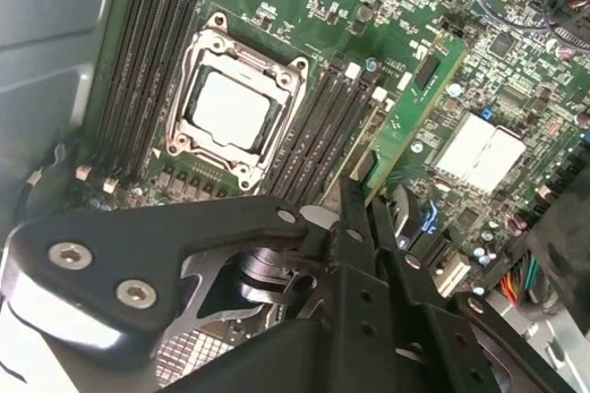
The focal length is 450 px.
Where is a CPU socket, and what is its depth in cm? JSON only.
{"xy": [238, 100], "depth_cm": 29.0}
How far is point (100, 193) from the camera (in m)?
0.339
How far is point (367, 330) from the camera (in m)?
0.087
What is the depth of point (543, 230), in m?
0.288
